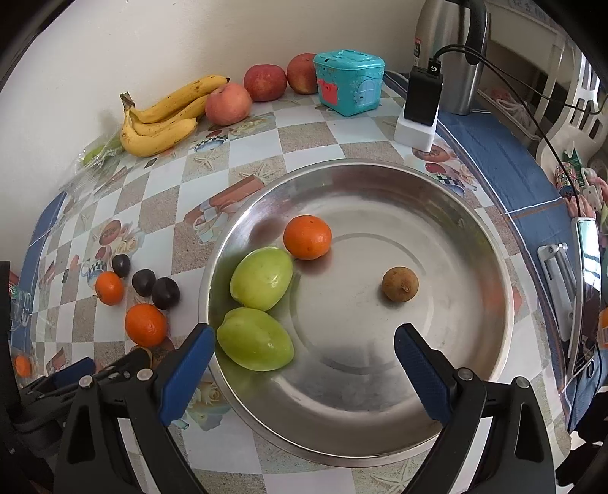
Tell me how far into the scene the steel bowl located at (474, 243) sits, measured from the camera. 15.6 centimeters or so.
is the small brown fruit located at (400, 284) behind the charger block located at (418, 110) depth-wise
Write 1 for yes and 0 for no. 0
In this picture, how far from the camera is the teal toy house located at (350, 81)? The depth is 22.7 centimeters.
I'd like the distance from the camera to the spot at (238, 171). About 25.1 centimeters from the camera.
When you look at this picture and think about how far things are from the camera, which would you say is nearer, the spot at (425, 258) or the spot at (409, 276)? The spot at (409, 276) is the nearer one.
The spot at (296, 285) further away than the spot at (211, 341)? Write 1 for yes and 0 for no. 1
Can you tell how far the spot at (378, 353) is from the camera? It's roughly 15.5 centimeters from the lens.
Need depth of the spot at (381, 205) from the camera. It's roughly 20.2 centimeters from the lens.
